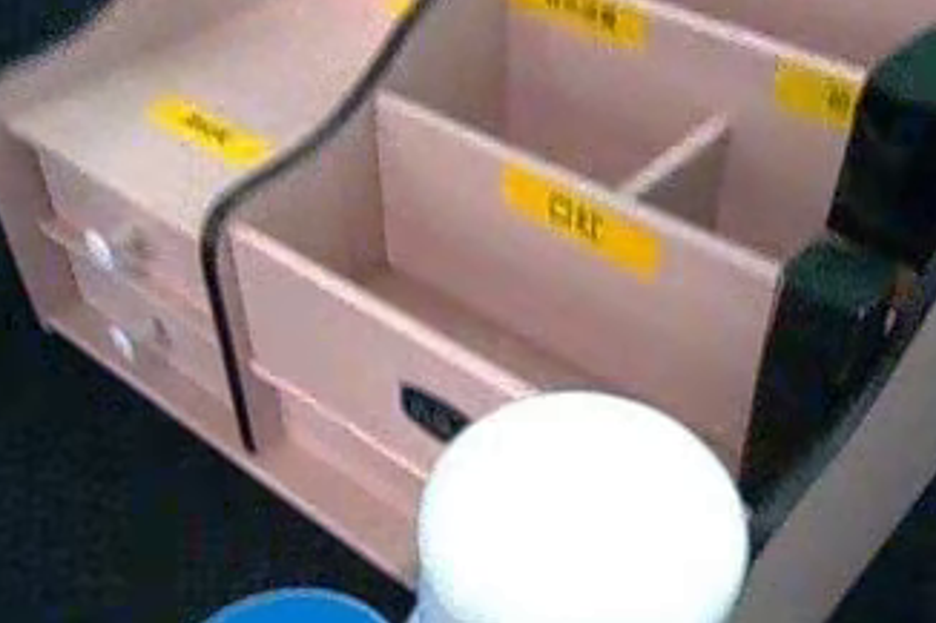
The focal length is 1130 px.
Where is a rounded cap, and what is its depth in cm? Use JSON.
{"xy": [578, 521], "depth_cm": 11.1}
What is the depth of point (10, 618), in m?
0.316
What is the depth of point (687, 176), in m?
0.309
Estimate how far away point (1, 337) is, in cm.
40.2
